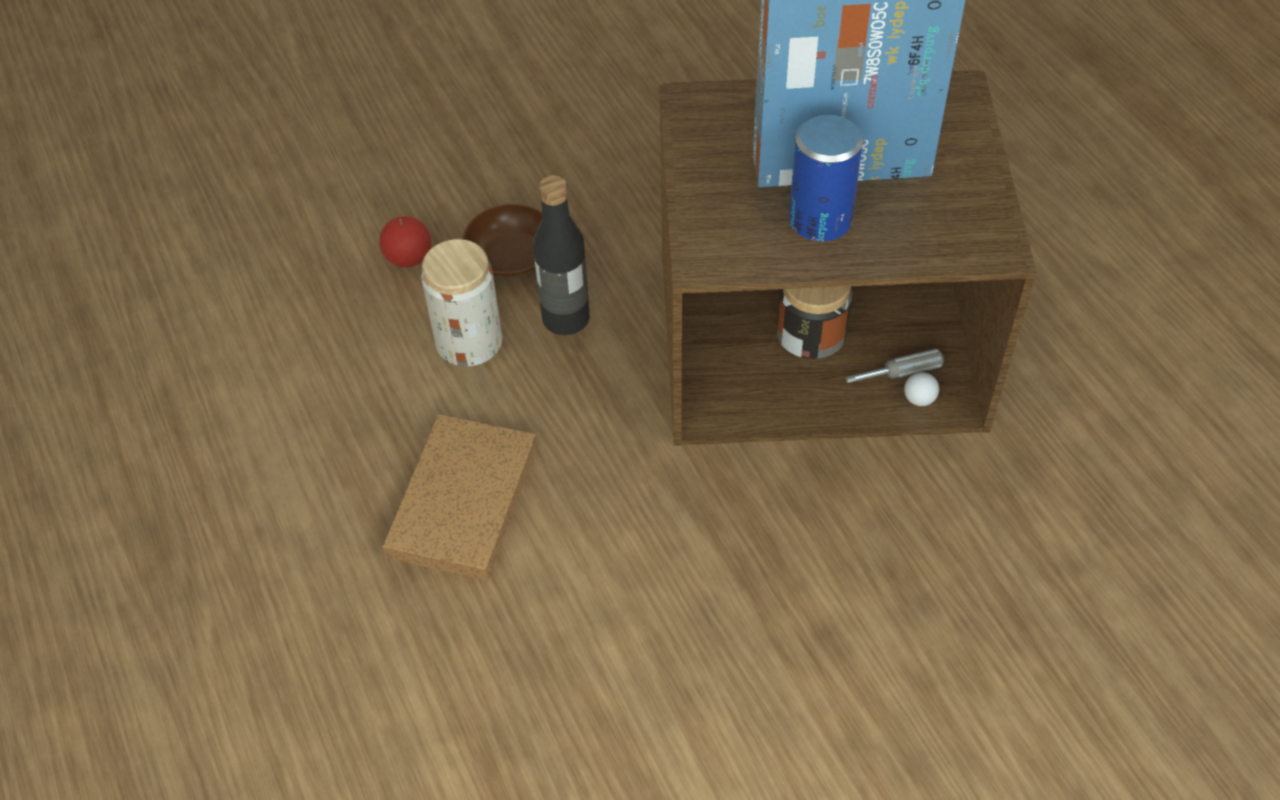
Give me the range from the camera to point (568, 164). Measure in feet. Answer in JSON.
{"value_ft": 6.5}
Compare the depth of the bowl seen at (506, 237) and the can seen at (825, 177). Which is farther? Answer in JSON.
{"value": "bowl"}
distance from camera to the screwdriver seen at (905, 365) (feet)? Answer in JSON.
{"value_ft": 5.7}
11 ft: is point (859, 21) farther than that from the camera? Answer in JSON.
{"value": false}
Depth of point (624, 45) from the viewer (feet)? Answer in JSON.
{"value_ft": 7.0}
